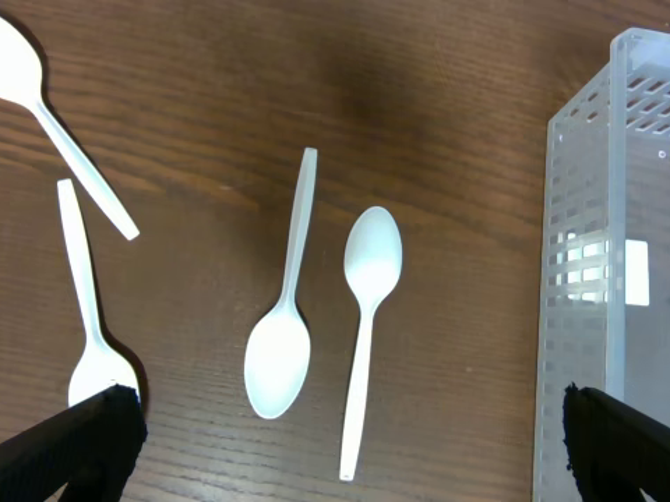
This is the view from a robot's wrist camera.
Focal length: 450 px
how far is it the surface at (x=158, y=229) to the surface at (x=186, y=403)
Estimated: 108 mm.

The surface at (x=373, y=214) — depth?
I'd estimate 297 mm.

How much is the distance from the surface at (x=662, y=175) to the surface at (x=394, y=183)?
Around 200 mm, point to point.

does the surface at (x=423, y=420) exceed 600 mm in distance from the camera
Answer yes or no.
No.

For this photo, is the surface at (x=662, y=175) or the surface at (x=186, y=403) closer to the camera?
The surface at (x=186, y=403).

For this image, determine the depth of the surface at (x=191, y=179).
That's 292 mm.

